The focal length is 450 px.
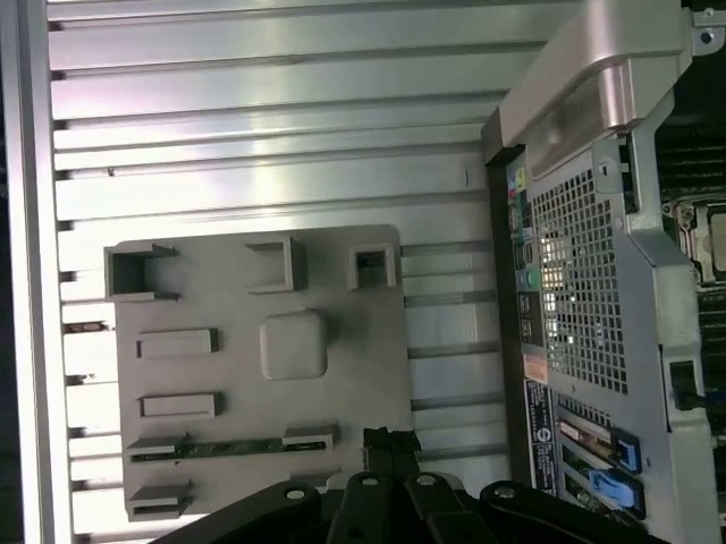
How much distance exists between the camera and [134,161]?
348mm

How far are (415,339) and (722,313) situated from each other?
0.230m

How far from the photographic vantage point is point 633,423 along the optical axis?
0.202 meters

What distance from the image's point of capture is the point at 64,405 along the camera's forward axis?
338mm

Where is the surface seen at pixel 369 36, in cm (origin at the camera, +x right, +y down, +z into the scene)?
(0.6, -19.3, 35.5)

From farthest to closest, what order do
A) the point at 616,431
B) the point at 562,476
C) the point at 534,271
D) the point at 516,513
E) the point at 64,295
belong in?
1. the point at 64,295
2. the point at 562,476
3. the point at 534,271
4. the point at 616,431
5. the point at 516,513

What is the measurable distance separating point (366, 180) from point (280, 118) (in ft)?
0.275

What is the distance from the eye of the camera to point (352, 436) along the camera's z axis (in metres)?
0.336

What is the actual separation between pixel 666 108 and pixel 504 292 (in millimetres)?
161

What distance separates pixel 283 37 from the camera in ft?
1.161

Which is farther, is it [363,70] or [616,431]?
[363,70]

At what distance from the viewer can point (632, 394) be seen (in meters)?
0.202

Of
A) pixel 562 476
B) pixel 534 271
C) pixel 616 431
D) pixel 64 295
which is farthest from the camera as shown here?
pixel 64 295

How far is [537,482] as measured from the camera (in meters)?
0.328

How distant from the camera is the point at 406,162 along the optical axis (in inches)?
13.85

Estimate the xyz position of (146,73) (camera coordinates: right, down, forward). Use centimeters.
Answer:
(-16.9, -16.2, 35.1)

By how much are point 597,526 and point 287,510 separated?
0.071 m

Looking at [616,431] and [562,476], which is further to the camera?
[562,476]

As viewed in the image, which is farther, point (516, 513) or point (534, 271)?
point (534, 271)

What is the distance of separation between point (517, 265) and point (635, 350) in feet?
0.444

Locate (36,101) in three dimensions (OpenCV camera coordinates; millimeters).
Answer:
(-253, -138, 346)

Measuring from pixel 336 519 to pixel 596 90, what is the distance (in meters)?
0.205

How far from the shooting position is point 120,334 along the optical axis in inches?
13.15
